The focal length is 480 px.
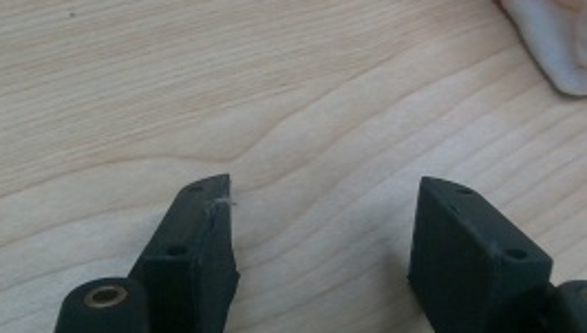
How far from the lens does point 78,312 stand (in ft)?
0.20

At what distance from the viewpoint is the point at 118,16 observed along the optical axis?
0.495ft

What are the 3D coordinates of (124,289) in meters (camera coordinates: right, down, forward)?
(-0.024, 0.018, 0.067)

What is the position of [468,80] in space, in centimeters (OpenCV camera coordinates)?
(5.0, -2.4, 14.1)

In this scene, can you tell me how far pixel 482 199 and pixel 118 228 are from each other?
3.17 inches

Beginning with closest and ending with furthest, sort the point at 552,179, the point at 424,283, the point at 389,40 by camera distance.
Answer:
the point at 424,283 < the point at 552,179 < the point at 389,40

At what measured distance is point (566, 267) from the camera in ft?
0.36

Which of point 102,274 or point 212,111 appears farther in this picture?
point 212,111

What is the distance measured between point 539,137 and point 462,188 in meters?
0.05

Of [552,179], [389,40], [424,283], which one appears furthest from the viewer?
[389,40]

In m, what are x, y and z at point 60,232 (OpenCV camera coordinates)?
(-0.056, 0.016, 0.112)

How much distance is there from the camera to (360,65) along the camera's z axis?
0.14m

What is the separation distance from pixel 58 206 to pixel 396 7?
116mm

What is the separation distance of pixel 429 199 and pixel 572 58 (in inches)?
3.03

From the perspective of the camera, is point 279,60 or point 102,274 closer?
point 102,274

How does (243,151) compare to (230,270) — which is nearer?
(230,270)

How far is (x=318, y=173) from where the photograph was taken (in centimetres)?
12.2

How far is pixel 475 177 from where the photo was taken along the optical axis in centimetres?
12.3

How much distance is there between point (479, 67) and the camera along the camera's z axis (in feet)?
0.47

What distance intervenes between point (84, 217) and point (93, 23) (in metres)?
0.07

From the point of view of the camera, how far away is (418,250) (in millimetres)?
100

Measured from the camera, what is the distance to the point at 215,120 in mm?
131
